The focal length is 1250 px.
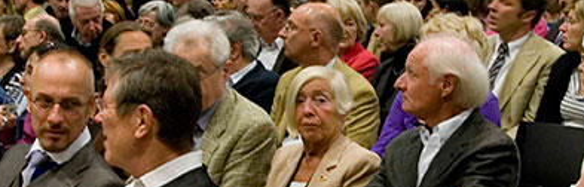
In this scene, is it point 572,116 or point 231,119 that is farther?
point 572,116

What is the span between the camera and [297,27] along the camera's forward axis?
5375 millimetres

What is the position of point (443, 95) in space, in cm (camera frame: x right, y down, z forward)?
(43, 1, 351)

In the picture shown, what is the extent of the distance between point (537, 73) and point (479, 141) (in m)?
1.99

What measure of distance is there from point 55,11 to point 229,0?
1424mm

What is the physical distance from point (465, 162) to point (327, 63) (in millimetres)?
2129

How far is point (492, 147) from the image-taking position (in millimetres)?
3293

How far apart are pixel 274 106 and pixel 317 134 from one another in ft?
3.70

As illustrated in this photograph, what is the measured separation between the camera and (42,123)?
335 centimetres

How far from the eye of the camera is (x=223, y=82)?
4502 millimetres

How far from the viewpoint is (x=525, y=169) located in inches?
161

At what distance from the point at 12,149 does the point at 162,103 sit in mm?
908

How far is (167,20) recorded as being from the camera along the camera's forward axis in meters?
7.69

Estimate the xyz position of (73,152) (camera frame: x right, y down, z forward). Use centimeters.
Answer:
(-59, 16, 338)

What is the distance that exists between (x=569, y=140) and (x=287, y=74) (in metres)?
1.50

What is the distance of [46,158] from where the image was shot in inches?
135

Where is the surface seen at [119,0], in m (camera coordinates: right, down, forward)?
(-1.64, -0.88, 12.03)

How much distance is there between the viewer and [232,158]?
4.14 metres

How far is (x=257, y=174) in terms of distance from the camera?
415 cm
